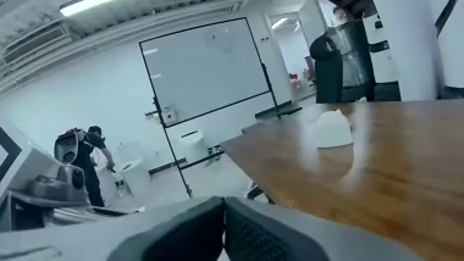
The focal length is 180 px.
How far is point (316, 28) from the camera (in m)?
3.456
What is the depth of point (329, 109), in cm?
80.8
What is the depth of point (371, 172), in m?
0.275
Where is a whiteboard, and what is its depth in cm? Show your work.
Location: (203, 68)
Opposite edges: (191, 29), (218, 108)
Size in pixels = √((218 - 191)² + (108 - 29)²) = 83 px
Real size ≈ 86.5 cm
Depth = focal length × real size / size in pixels = 180 × 86.5 / 83 = 187.6 cm
